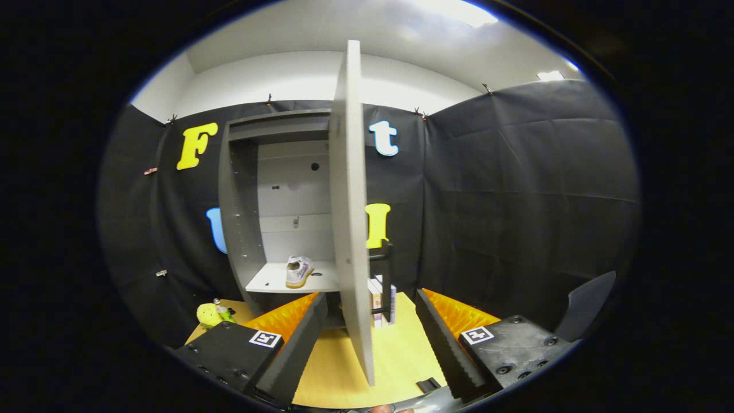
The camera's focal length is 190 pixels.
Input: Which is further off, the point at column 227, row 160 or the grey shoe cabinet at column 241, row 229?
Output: the grey shoe cabinet at column 241, row 229
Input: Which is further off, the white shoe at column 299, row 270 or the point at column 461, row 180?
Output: the point at column 461, row 180
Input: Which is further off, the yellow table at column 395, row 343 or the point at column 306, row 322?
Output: the yellow table at column 395, row 343
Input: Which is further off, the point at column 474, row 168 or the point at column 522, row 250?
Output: the point at column 474, row 168
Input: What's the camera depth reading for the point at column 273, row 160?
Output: 28.4 inches
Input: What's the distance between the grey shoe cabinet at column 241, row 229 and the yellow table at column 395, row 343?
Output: 29.8 inches
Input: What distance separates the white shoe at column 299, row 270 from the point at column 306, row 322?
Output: 21.4 inches
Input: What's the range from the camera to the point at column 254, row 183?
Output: 26.8 inches
